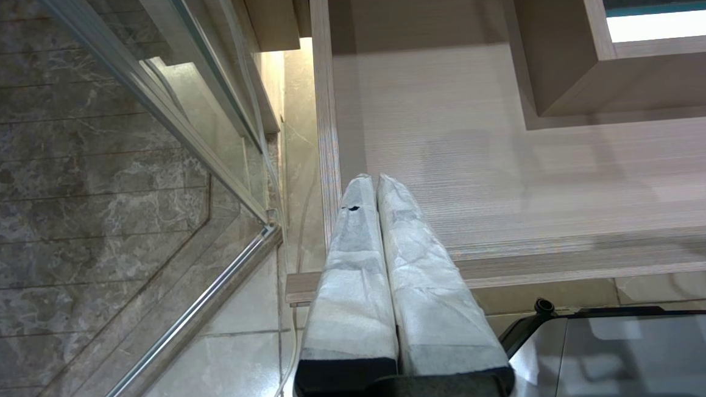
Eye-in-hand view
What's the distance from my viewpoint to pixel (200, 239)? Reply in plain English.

Looks like 25.5 inches.

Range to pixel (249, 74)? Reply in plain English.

The depth is 20.6 inches.

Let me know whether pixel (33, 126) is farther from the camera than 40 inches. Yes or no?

no

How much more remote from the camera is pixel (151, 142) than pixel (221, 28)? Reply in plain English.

The gap is 10.6 inches.

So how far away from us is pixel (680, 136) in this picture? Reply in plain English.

Estimated at 18.9 inches.

